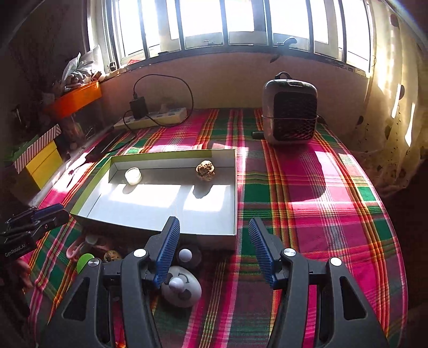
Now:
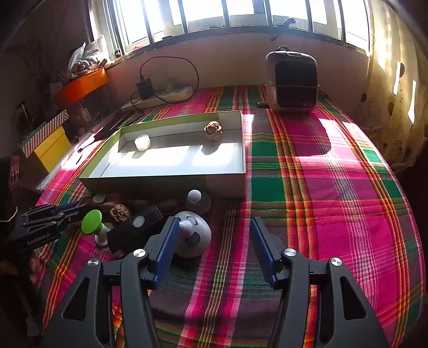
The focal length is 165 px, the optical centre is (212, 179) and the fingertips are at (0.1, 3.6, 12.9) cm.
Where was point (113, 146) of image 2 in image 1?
[104, 176]
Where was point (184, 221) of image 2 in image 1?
[176, 278]
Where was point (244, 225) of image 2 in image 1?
[233, 279]
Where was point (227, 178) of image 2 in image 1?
[217, 237]
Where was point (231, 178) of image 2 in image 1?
[221, 237]
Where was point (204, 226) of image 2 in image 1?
[195, 283]
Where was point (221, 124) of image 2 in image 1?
[213, 163]
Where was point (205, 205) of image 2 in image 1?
[196, 261]
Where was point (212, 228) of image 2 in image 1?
[202, 283]
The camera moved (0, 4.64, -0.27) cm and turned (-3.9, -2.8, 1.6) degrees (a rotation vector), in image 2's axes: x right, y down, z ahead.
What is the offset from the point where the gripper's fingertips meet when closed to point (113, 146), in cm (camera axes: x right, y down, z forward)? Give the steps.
In image 1: (104, 176)
Lens distortion: too large to triangulate
Depth ≈ 27.3 cm
Right of the camera ≈ -19.3 cm
Down from the camera ≈ -6.3 cm
From the fingertips = (right, down, depth) − fingertips = (-19.3, -6.3, 27.3) − (0.1, 3.6, 12.9) = (-19.4, -9.9, 14.4) cm
Would the fingertips close on that exact spot? no
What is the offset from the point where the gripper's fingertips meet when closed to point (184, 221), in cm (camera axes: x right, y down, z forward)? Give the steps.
In image 1: (176, 278)
Lens distortion: too large to triangulate
Depth ≈ 13.7 cm
Right of the camera = (x − centre x) × depth ÷ focal length = (184 − 212) × 13.7 ÷ 165 = -2.3 cm
Down from the camera = (y − centre y) × depth ÷ focal length = (221 − 179) × 13.7 ÷ 165 = 3.5 cm
From the fingertips = (right, down, depth) − fingertips = (-2.3, 3.5, 13.7) − (0.1, 3.6, 12.9) = (-2.4, -0.1, 0.8) cm
Would the fingertips close on that exact spot? maybe
